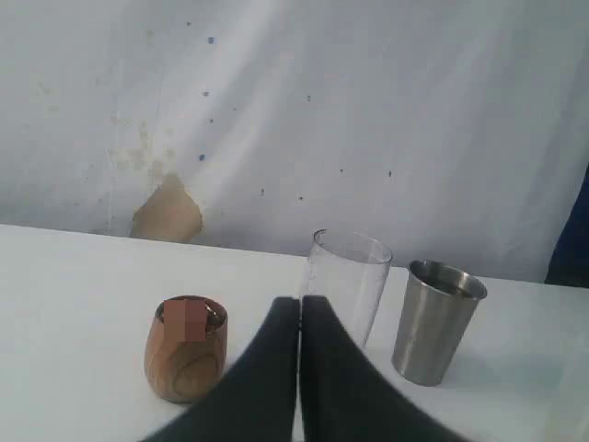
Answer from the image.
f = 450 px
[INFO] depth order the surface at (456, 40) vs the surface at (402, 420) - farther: surface at (456, 40)
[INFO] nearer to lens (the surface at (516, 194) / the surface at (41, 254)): surface at (41, 254)
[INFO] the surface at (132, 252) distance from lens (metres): 0.688
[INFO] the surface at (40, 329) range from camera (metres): 0.477
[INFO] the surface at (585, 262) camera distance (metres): 0.960
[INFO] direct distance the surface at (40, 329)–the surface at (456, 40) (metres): 0.734
